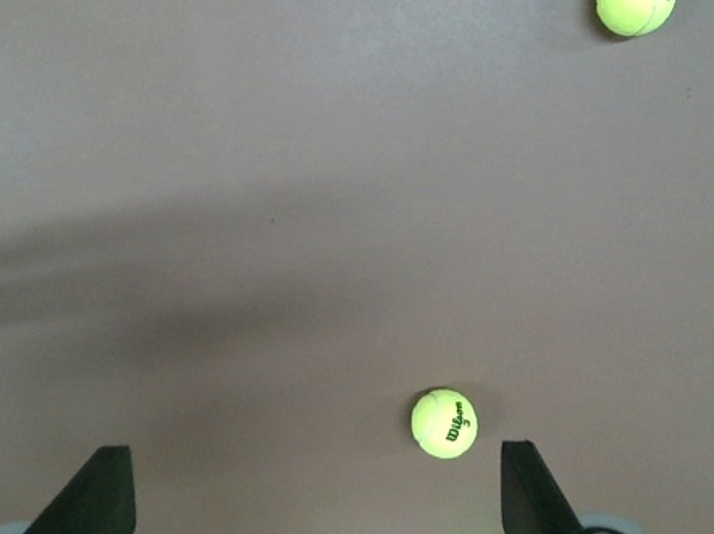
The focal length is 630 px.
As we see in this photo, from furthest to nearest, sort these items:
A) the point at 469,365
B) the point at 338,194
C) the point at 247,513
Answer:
the point at 247,513, the point at 469,365, the point at 338,194

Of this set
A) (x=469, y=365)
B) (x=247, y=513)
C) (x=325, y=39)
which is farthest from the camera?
(x=247, y=513)

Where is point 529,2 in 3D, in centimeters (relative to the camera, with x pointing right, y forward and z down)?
(16.5, 58.1, -25.4)

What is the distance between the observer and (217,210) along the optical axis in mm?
638

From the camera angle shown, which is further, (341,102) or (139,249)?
(139,249)

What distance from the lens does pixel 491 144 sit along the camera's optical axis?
2.029 feet

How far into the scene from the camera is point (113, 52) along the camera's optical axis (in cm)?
59.4

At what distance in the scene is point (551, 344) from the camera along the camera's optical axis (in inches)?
26.69

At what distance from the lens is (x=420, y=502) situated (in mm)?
732

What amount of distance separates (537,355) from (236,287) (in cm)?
33.0

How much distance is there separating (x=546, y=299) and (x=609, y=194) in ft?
0.41

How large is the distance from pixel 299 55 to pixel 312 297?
0.810ft

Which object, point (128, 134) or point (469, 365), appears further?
point (469, 365)

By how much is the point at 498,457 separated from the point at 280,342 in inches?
10.95

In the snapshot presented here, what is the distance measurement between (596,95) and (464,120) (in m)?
0.13

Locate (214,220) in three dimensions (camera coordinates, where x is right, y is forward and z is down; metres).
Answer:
(-0.147, 0.640, -0.049)

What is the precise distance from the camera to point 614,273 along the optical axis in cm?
65.6

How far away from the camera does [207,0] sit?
0.58 metres

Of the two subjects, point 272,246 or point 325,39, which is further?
point 272,246

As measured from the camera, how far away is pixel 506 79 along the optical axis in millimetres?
601

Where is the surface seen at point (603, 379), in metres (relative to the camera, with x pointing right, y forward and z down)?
(0.269, 0.689, 0.123)

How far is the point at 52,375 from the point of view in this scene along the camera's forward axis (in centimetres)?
68.8

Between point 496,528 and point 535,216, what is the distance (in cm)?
36.9
